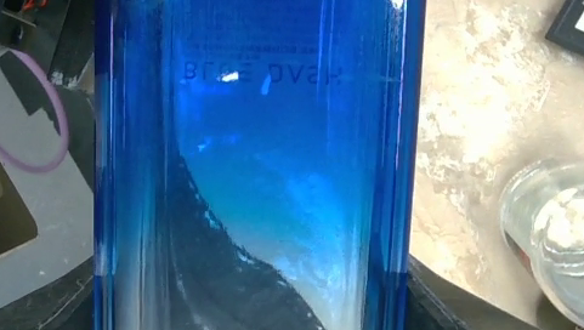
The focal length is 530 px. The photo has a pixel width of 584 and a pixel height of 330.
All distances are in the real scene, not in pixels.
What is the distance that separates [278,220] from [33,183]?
492 millimetres

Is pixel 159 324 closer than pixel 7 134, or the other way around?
pixel 159 324

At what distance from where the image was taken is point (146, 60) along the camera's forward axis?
0.324ft

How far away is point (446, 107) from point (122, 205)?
1.275ft

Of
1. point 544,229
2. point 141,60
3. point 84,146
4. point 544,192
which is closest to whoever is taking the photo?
point 141,60

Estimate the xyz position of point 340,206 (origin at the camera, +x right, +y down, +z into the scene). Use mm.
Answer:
(9, 8, 104)

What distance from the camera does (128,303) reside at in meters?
0.102

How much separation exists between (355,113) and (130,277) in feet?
0.178

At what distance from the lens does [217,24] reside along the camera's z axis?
0.099m

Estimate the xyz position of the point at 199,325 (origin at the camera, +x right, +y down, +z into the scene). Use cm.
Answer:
(-1.9, 3.2, 10.3)

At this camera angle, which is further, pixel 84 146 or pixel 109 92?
pixel 84 146

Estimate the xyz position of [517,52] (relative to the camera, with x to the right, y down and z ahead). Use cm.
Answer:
(17.9, -9.0, 43.7)

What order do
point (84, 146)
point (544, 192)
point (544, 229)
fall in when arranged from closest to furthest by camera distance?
1. point (544, 229)
2. point (544, 192)
3. point (84, 146)

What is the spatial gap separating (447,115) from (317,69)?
37.3 cm

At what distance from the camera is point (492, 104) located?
1.459ft

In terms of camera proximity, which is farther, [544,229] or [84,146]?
[84,146]

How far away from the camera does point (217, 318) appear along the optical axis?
0.340ft

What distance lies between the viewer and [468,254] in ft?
1.520

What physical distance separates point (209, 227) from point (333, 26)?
0.045 meters

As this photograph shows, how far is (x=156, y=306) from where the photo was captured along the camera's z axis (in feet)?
0.336

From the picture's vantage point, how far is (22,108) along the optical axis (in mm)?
511

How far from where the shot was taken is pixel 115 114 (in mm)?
100

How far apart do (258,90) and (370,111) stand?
0.85 inches
